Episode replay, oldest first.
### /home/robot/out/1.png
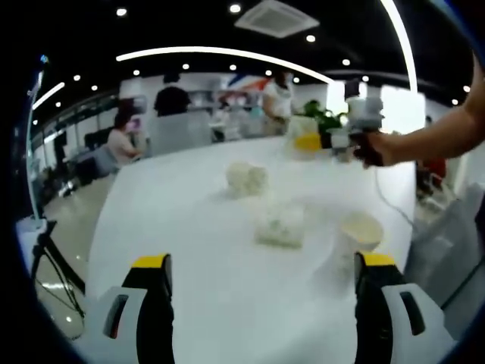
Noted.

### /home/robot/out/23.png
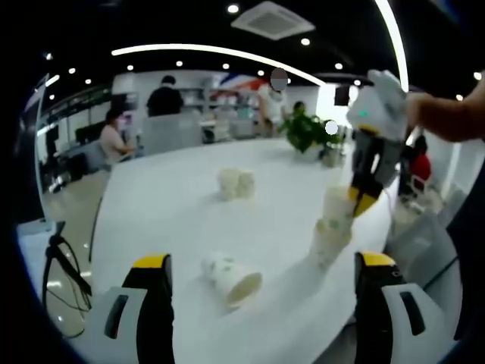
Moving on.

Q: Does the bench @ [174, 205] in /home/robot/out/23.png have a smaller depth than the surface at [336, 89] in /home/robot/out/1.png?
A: Yes.
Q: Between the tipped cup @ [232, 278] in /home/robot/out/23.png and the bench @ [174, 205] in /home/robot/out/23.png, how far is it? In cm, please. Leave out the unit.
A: 33.9
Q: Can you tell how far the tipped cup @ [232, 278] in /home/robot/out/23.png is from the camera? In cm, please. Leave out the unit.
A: 19.6
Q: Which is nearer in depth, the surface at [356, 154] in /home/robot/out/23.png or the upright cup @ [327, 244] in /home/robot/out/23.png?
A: surface at [356, 154] in /home/robot/out/23.png
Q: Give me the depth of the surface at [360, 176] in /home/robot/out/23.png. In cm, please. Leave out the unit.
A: 20.0
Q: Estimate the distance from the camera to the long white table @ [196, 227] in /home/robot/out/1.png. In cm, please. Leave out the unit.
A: 33.1
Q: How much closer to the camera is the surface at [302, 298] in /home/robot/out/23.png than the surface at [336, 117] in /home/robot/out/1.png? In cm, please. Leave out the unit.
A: 51.9
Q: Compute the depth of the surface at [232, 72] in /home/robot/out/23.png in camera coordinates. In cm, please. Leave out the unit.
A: 463.8
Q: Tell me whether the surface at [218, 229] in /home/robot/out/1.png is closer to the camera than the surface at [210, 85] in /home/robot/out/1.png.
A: Yes.
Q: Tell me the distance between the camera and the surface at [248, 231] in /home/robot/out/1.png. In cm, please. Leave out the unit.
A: 32.9
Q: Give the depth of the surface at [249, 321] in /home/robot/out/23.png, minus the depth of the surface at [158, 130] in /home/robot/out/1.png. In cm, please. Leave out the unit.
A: -69.9
